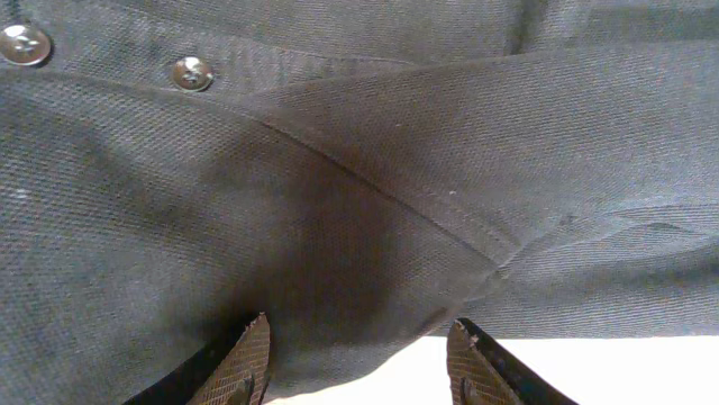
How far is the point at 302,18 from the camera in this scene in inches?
4.67

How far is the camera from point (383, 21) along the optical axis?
121 mm

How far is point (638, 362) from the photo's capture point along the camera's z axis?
13.5 cm

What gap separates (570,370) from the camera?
0.453 ft

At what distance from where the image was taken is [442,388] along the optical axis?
0.450 ft

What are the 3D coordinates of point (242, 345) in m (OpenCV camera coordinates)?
(-0.025, 0.030, 0.076)

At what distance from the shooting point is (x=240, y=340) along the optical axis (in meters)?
0.08

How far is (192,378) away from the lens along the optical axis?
0.06 meters

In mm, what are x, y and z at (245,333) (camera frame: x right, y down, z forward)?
(-25, 28, 79)

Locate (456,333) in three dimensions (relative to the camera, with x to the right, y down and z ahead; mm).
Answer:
(23, 32, 89)

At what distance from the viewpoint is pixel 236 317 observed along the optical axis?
3.60 inches

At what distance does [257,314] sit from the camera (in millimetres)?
97
